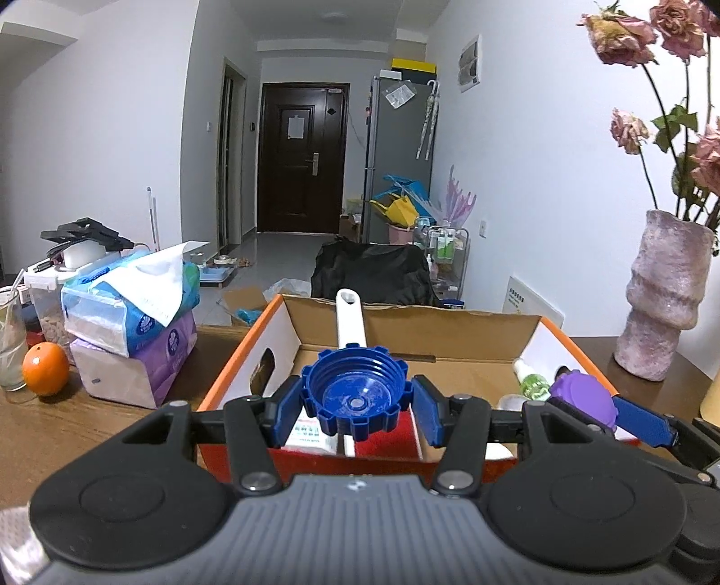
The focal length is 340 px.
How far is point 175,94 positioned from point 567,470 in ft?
9.153

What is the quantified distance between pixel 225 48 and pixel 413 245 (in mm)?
2864

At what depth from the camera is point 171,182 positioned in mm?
2140

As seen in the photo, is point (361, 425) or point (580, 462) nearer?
point (580, 462)

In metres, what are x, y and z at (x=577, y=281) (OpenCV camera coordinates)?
(0.689, -0.061, 0.903)

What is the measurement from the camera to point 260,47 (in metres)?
3.290

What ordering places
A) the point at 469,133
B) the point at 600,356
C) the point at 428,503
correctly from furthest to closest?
the point at 469,133
the point at 600,356
the point at 428,503

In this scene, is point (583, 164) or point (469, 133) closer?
point (583, 164)

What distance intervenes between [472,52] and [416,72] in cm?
99.5

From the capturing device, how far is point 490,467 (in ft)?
0.567

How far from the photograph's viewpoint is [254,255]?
3399 millimetres

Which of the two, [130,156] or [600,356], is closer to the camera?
[600,356]

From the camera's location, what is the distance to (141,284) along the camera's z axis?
0.268 meters

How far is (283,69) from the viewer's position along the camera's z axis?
3.613 metres

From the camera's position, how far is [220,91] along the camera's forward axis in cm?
259.5

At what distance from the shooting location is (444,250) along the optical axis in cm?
173.7

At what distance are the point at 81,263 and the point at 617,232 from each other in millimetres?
1119

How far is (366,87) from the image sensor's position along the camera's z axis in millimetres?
3800

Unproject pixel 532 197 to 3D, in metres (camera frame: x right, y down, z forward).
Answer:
(0.693, -0.409, 1.173)

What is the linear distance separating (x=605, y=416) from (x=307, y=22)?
13.935ft

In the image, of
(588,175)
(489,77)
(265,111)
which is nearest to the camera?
(588,175)

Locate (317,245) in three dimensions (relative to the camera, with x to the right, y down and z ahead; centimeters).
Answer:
(-49.2, -64.8, 392.2)

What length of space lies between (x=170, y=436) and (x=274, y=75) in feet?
15.702
